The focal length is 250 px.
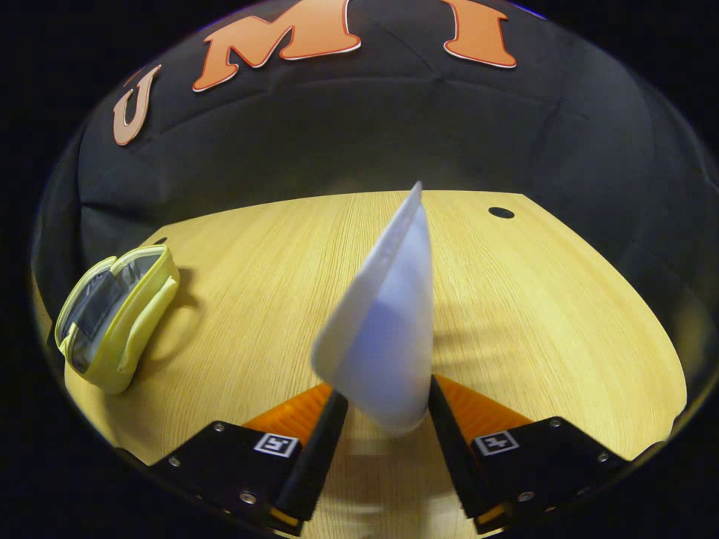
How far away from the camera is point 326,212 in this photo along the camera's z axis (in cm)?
48.0

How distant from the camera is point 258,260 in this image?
35.7cm

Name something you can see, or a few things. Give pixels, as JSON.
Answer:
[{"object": "tube", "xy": [383, 321]}]

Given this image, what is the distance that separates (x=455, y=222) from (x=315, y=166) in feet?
1.06

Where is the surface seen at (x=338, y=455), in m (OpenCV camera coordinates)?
(-0.021, 0.159, 0.129)

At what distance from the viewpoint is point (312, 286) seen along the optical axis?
0.30 m

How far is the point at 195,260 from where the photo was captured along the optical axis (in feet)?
1.26

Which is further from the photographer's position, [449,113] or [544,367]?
[449,113]

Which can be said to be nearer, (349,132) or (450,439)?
(450,439)

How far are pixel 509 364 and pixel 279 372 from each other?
0.714 feet

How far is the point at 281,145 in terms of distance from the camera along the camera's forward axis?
0.43 meters

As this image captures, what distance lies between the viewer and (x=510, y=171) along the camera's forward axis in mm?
459

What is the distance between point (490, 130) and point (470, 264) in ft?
1.23

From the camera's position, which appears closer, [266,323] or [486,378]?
[486,378]

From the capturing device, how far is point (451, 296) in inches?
10.13

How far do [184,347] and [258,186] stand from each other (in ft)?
1.43

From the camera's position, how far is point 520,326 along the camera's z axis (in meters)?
0.21

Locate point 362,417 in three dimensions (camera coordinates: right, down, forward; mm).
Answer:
(-1, 132, 156)
